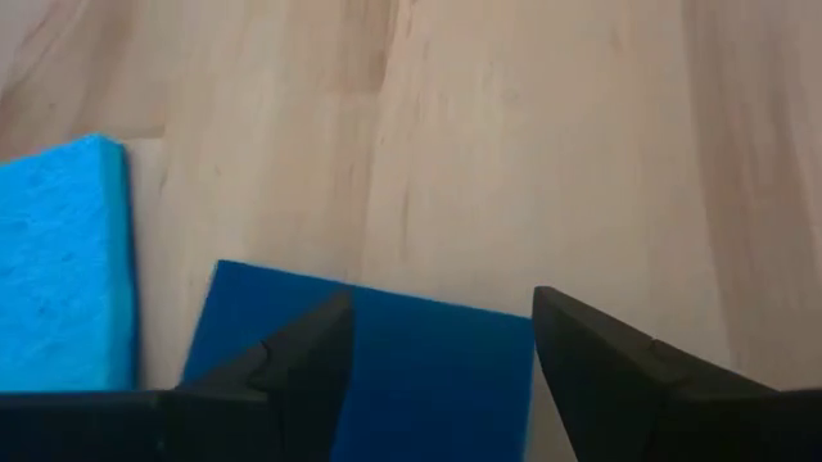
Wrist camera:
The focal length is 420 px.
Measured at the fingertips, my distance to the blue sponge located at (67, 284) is 0.135 m.
